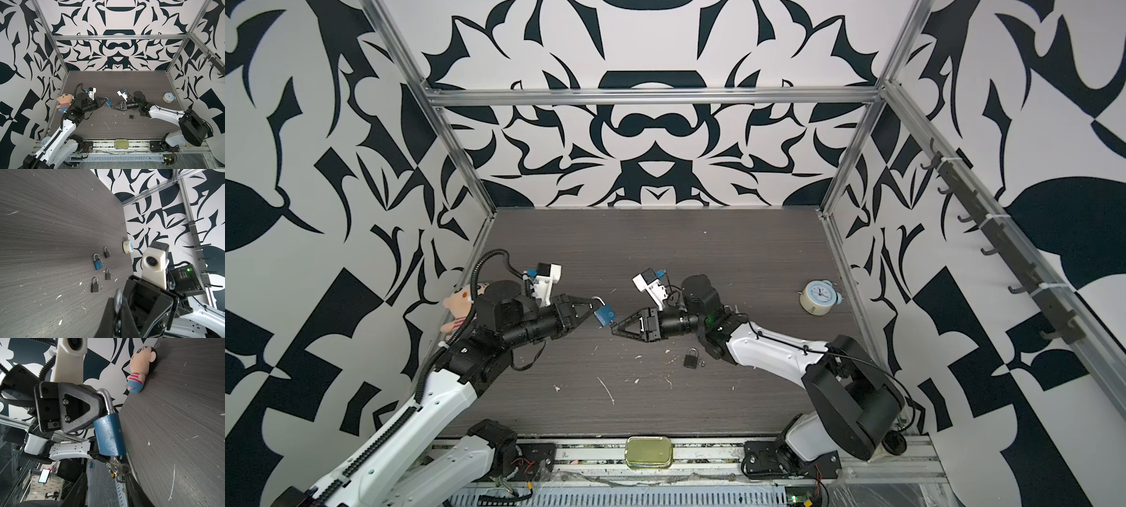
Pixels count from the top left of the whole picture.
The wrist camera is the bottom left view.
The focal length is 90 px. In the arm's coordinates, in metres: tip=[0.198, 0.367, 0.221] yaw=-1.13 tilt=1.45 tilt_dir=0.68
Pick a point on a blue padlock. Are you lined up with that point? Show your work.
Blue padlock: at (109, 436)
Spot straight below the gripper: (215, 499)
Error right in the picture: about 0.036 m (measured parallel to the ground, though from here the point appears left of the landing spot)
Error up in the picture: about 0.017 m
Picture right, in the arm's axes = (cos(yaw), sin(yaw)) = (cos(-1.13), sin(-1.13)) = (0.427, -0.904)
Picture up, in the arm's axes = (-sin(yaw), cos(yaw)) = (0.904, 0.427)
Move = error right * picture right + error up * picture up = 0.036 * (0.427, -0.904) + 0.017 * (0.904, 0.427) = (0.031, -0.025) m
Goal = tip + move = (0.198, 0.367) + (0.031, -0.025) = (0.229, 0.342) m
Distance to move = sqrt(0.031^2 + (-0.025)^2) = 0.040 m
Lined up (within 0.02 m)? 0.040 >= 0.02, so no
